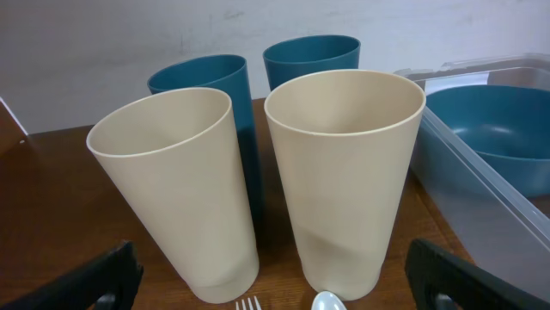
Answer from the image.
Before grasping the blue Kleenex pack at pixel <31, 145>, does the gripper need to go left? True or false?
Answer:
I can't tell, because I don't see any blue Kleenex pack.
